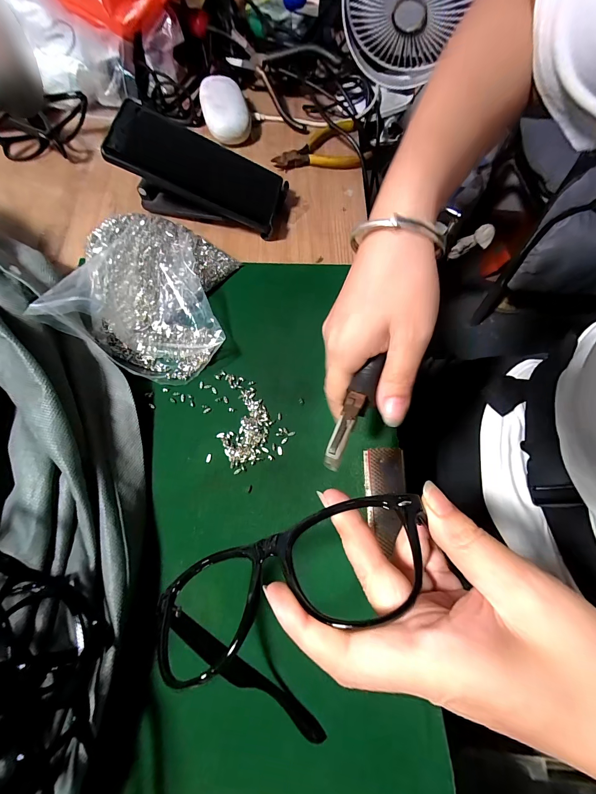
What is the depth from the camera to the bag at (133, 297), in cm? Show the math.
Opposite edges: (83, 260), (225, 340)
Real size across the view ≈ 14.7 cm
Apparent size = √((225 − 83)² + (340 − 260)²) = 163 px
Focal length ≈ 330 px
Depth = focal length × real size / apparent size = 330 × 14.7 / 163 = 29.8 cm
